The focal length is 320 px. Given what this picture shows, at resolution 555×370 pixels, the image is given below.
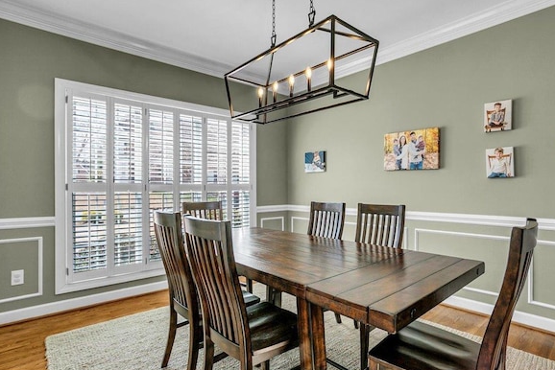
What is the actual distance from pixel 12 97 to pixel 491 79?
438 cm

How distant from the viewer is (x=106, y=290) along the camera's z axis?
3388 millimetres

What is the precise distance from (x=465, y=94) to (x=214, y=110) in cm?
293

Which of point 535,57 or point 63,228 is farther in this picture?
point 63,228

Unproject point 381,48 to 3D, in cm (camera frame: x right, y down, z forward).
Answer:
(121, -159, 361)

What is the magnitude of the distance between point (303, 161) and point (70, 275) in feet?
10.4

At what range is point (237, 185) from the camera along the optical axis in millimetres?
4459

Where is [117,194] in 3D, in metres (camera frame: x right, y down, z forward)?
(-1.71, 0.10, 3.45)

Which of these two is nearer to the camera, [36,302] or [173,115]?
[36,302]

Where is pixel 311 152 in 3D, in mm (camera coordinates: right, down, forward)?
(504, -473, 4619)

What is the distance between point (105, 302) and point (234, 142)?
244 centimetres

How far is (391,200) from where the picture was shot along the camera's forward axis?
364 centimetres

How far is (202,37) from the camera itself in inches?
136

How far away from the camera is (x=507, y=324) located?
115 cm

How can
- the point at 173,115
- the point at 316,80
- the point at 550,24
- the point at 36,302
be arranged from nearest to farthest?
the point at 550,24, the point at 36,302, the point at 173,115, the point at 316,80

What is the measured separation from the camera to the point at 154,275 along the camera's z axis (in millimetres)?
3692

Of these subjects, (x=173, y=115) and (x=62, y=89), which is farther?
(x=173, y=115)

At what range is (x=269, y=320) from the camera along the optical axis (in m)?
1.71

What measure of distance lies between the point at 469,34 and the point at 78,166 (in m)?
4.07

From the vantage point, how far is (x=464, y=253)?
304 centimetres

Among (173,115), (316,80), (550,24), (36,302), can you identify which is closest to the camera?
(550,24)

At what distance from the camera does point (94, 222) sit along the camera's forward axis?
10.8ft

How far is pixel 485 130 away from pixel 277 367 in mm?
2705
